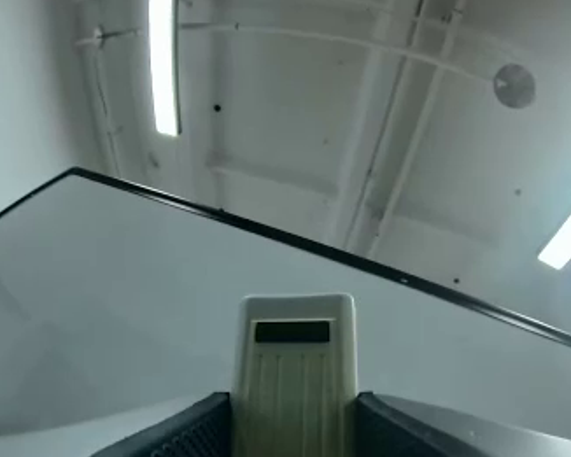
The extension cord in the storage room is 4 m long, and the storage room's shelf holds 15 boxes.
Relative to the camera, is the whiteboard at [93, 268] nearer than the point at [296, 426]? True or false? false
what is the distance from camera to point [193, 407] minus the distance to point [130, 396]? -9.3 centimeters
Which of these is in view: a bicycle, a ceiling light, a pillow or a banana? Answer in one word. Light
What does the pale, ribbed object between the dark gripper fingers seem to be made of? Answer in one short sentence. It seems to be made of plastic.
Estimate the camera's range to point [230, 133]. 221.1 centimeters
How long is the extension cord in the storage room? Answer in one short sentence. The extension cord is 4 m long.
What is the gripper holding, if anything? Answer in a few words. A pale, ribbed object with a dark slot
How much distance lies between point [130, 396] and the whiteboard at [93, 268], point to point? 17.0 centimeters
